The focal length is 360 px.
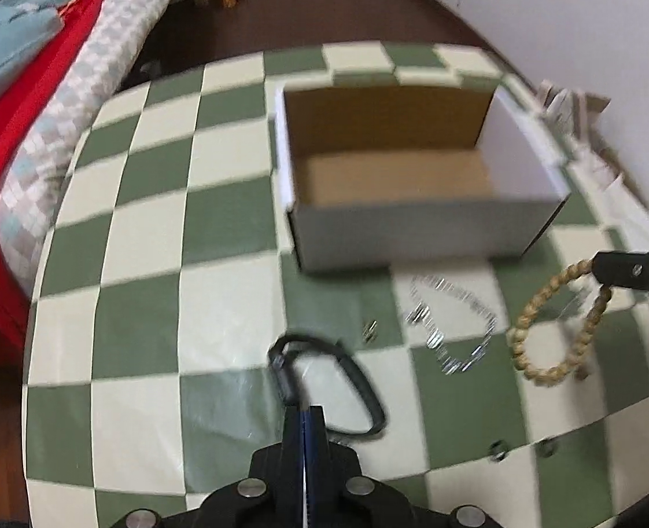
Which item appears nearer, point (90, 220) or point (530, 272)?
point (530, 272)

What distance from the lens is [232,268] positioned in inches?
9.81

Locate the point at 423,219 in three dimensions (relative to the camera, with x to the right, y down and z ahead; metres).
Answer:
(0.058, -0.027, 0.202)

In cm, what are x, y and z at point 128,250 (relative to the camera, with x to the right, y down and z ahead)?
(-16.1, -1.6, 26.3)

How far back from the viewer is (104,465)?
0.18 metres

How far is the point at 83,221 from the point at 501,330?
368mm

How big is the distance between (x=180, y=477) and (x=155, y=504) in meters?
0.03

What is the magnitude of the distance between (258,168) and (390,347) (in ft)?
0.60

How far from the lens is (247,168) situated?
298 mm

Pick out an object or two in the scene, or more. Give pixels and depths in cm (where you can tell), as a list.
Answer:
- checkered table (158, 255): 25.9 cm
- wooden bead bracelet (557, 327)
- open cardboard box (419, 231): 21.4 cm
- black cord bracelet (332, 388)

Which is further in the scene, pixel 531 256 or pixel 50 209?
pixel 50 209

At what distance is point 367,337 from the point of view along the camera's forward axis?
0.22m

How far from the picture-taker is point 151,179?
0.30m

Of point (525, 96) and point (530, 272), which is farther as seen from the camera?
point (525, 96)

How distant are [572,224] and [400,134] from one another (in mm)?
175

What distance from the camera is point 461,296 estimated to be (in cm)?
23.4

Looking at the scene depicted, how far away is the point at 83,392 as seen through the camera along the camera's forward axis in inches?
8.07

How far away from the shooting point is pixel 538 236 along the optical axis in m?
0.23
